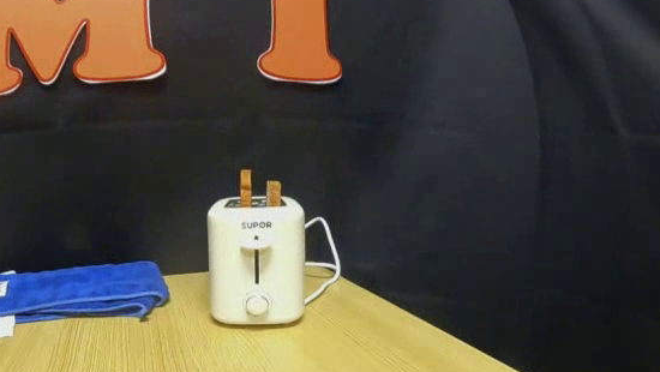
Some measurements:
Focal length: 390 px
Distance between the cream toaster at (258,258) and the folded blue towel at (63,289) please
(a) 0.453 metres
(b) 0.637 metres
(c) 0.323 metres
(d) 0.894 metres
(c) 0.323 metres

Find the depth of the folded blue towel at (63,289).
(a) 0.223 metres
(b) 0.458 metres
(b) 0.458 metres

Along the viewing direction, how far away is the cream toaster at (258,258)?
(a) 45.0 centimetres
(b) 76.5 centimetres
(a) 45.0 centimetres

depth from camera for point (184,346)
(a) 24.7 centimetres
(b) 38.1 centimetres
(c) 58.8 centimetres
(b) 38.1 centimetres

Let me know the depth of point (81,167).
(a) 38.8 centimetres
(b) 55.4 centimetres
(b) 55.4 centimetres

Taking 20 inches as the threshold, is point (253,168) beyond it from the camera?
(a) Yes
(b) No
(a) Yes

